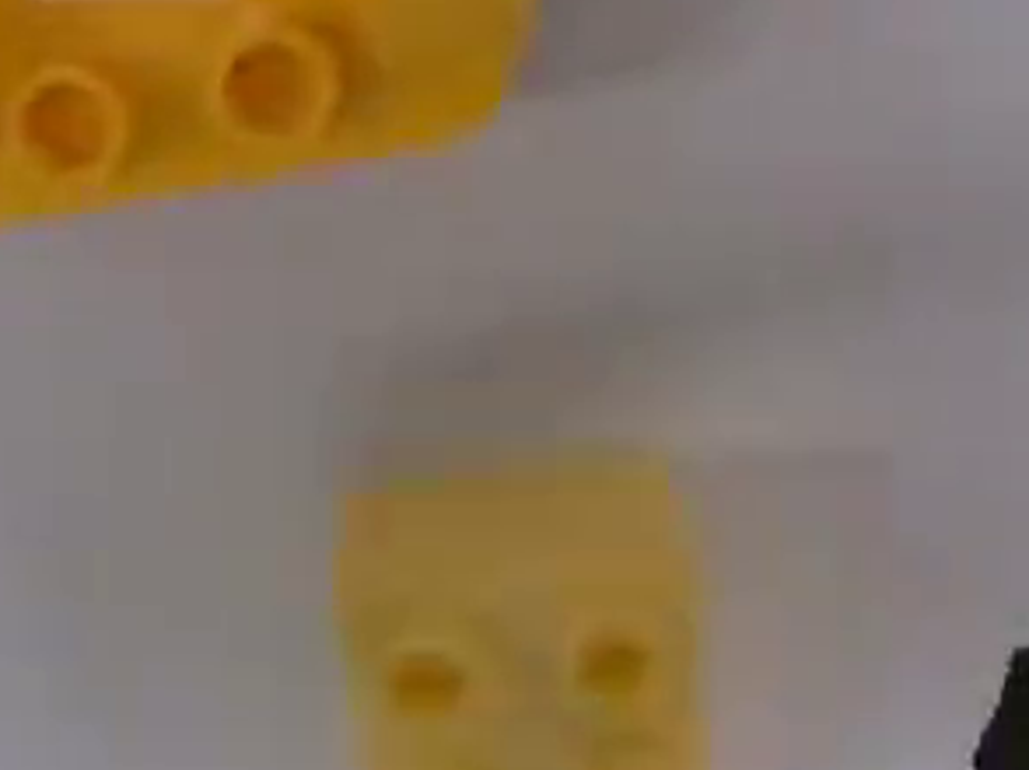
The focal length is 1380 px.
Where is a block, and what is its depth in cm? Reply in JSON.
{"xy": [516, 596], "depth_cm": 11.6}
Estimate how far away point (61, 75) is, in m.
0.096
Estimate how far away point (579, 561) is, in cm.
11.9
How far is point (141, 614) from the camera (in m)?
0.140
